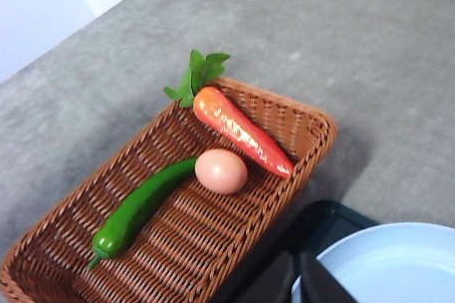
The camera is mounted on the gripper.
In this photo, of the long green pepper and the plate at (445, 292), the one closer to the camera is the plate.
